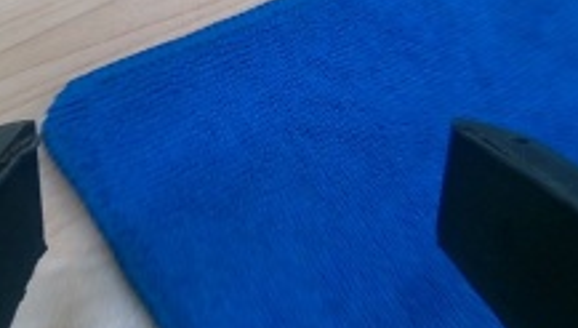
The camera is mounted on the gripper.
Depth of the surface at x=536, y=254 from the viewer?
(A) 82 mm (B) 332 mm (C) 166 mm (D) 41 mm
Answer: (A)
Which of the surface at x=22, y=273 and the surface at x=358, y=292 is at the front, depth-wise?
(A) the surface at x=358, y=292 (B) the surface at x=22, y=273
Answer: (B)
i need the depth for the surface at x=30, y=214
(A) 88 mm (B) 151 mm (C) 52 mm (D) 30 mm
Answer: (A)
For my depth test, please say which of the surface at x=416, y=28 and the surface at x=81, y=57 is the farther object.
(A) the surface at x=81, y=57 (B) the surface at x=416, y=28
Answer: (B)
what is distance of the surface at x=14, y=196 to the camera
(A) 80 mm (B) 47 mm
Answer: (A)
